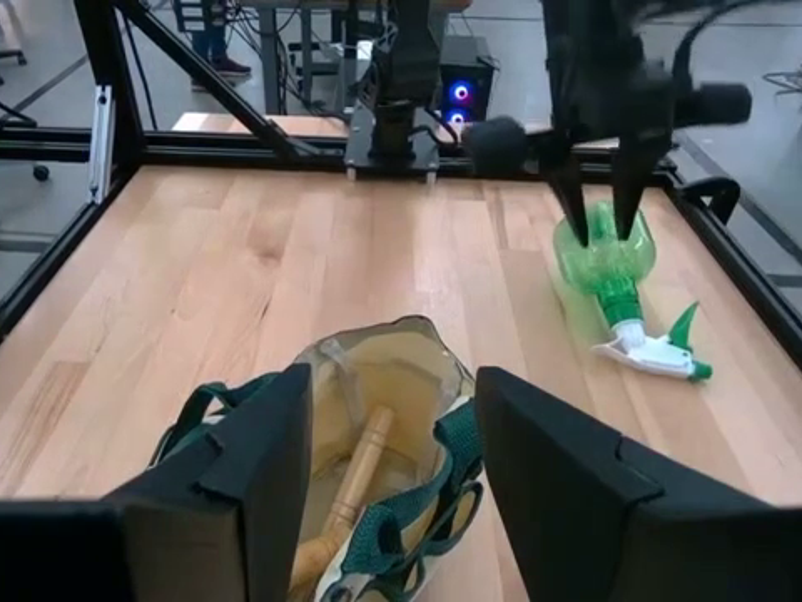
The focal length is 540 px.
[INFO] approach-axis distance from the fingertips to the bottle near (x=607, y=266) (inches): 14.8
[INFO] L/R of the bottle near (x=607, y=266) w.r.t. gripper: right
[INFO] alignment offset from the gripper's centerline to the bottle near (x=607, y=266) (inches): right by 8.7, down by 3.4
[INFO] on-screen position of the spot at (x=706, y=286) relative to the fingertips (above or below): above
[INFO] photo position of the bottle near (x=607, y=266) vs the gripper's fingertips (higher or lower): higher
